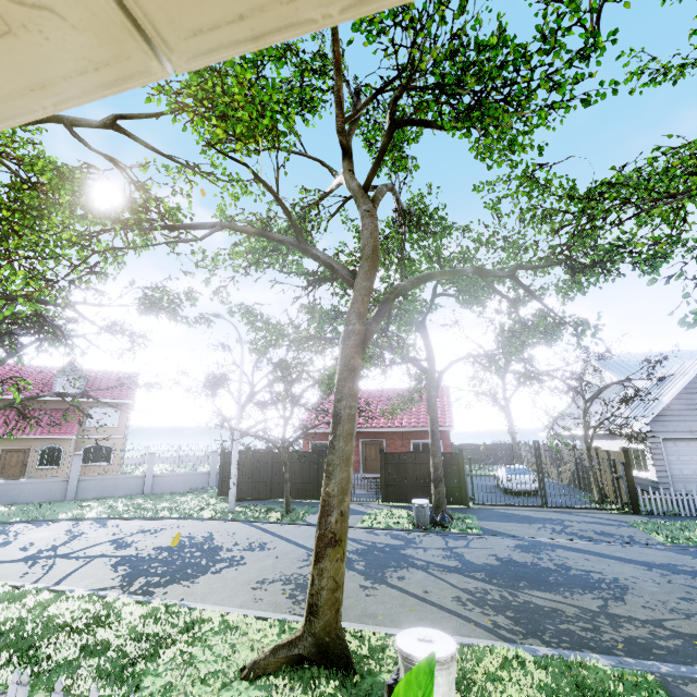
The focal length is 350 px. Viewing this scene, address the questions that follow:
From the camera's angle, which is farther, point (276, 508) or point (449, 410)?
point (449, 410)

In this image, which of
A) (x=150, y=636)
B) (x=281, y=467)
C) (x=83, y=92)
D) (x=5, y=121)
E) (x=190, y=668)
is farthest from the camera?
(x=281, y=467)

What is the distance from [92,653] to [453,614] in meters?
6.08

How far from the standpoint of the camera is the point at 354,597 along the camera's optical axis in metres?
7.39

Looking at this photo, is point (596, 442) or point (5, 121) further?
point (596, 442)

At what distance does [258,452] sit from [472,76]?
59.8 ft

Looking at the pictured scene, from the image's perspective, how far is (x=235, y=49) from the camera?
52 centimetres

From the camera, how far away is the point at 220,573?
8.76 m

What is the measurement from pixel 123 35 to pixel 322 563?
6.14m

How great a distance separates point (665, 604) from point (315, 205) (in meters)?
12.7

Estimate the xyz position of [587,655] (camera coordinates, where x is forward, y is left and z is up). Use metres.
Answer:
(5.41, -3.71, -4.76)

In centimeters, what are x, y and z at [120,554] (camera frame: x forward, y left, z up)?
(1023, 670, -606)

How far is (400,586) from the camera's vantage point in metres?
7.90

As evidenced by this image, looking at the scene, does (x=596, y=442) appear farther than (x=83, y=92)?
Yes

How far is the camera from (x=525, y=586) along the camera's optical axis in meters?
7.84

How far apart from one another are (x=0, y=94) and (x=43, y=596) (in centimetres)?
1079

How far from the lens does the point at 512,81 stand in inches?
265

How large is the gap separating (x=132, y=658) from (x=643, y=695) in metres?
6.97

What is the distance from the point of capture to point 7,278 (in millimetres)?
8922

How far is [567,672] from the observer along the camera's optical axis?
497 cm

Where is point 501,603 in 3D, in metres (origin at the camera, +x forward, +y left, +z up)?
(7.04, -3.09, -5.16)

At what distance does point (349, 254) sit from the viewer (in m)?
19.6

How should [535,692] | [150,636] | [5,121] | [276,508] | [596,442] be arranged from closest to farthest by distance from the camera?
[5,121] < [535,692] < [150,636] < [276,508] < [596,442]
